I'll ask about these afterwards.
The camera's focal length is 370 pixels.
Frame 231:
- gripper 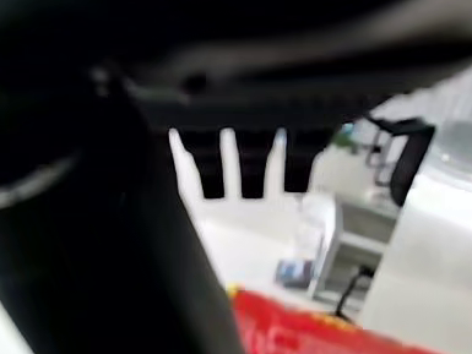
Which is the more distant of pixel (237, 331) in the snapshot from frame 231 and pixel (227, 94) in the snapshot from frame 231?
Pixel (237, 331) in the snapshot from frame 231

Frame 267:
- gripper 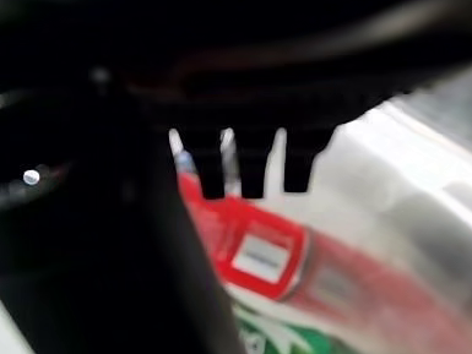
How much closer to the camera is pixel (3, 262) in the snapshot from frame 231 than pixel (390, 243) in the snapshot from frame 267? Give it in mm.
195 mm

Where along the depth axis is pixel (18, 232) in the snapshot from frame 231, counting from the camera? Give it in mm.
58 mm

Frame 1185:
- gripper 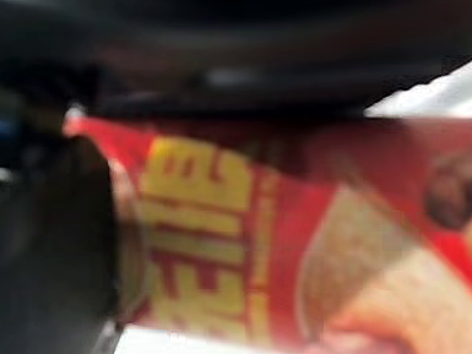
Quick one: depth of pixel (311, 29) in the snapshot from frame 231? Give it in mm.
56 mm

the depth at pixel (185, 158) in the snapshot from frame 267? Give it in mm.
224 mm

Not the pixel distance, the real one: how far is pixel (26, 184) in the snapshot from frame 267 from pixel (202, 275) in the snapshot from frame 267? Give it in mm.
41 mm

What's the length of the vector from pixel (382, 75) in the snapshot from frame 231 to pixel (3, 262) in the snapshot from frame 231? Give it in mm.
70 mm

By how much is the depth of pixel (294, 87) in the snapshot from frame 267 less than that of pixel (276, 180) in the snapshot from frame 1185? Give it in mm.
20 mm

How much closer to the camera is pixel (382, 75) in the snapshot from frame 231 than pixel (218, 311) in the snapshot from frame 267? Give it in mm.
24 mm

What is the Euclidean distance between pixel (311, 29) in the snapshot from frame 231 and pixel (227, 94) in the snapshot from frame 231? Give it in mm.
18 mm

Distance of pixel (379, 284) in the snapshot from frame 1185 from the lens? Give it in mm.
76 mm

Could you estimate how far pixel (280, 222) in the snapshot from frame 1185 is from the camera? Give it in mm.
81 mm

